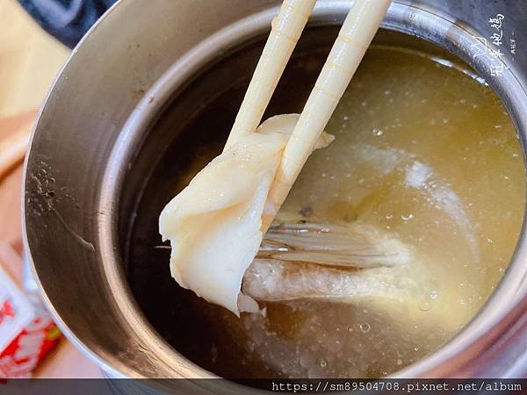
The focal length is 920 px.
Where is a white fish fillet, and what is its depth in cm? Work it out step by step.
Position in the image: (226, 214)
Endpoints: (192, 290), (271, 118)
Apparent span = √((271 - 192)² + (290 - 118)²) = 189 px
Actual span ≈ 5.0 cm
Depth = focal length × actual span / apparent span = 920 × 5.0 / 189 = 24.3 cm
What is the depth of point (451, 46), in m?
0.28
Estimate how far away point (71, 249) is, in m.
0.26
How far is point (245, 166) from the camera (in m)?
0.24
